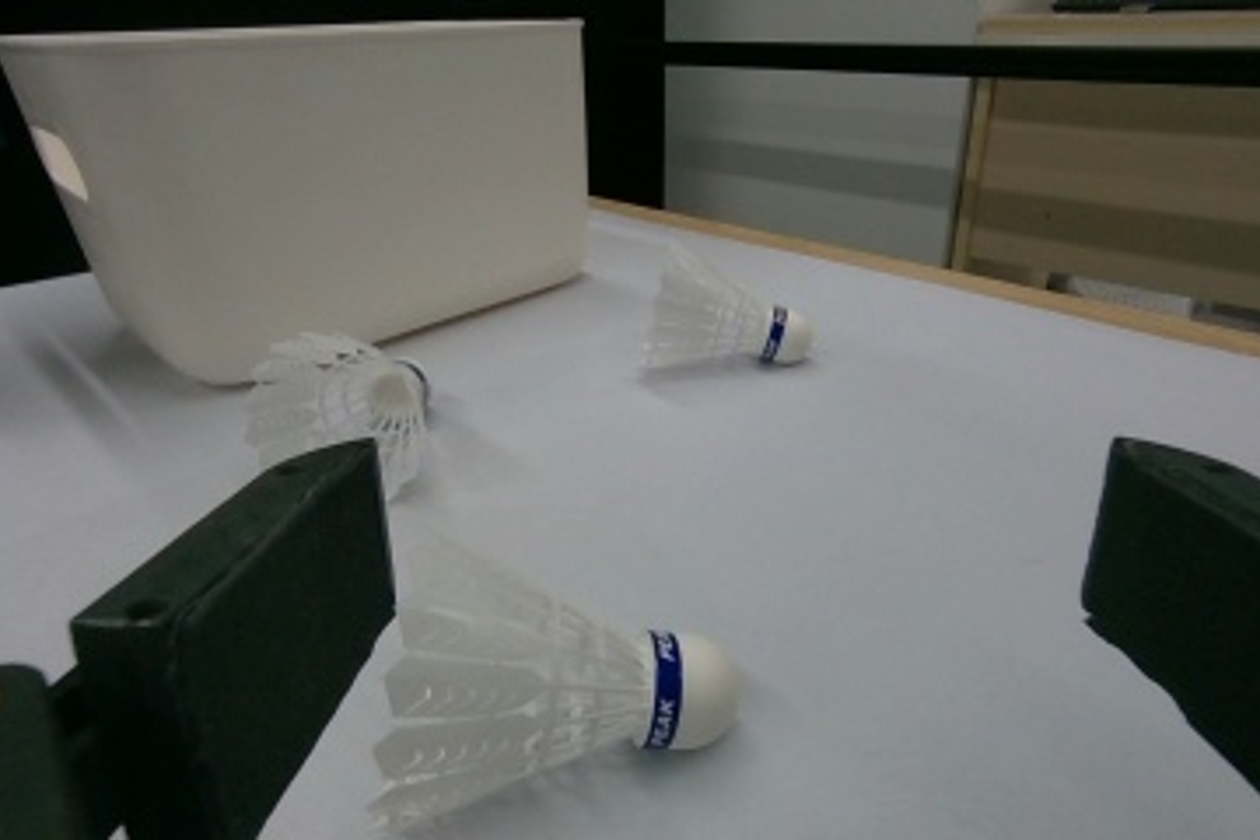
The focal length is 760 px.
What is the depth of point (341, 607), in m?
0.083
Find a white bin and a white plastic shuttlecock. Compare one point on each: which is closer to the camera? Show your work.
White bin: at (320, 176), depth: about 33.8 cm
White plastic shuttlecock: at (334, 393), depth: about 25.9 cm
Compare the depths: 25.9 < 33.8
Closer: white plastic shuttlecock
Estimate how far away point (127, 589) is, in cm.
6.2
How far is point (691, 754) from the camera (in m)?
0.177
